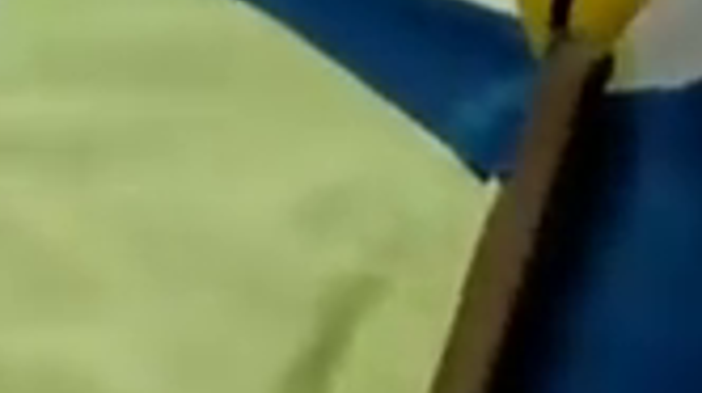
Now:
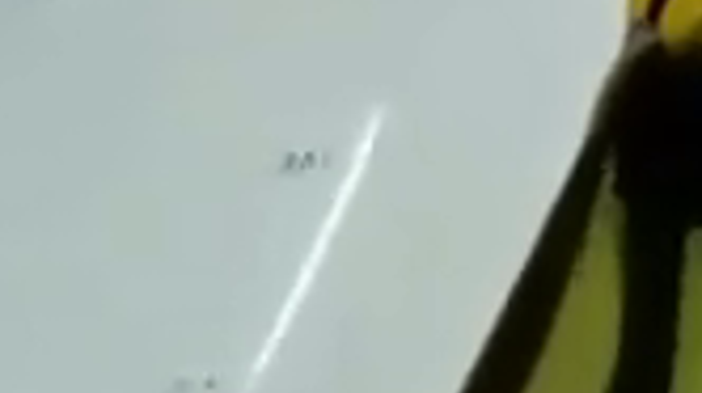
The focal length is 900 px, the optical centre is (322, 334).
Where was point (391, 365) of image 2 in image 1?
out of view
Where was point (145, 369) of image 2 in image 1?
out of view
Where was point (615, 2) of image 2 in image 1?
out of view
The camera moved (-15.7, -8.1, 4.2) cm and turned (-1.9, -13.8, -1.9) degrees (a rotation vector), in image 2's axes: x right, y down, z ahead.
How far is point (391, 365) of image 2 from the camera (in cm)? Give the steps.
Same point in image 1: out of view, so can't triangulate
Estimated depth: about 29.6 cm
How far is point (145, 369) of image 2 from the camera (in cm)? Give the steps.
Same point in image 1: out of view, so can't triangulate
Estimated depth: about 34.8 cm
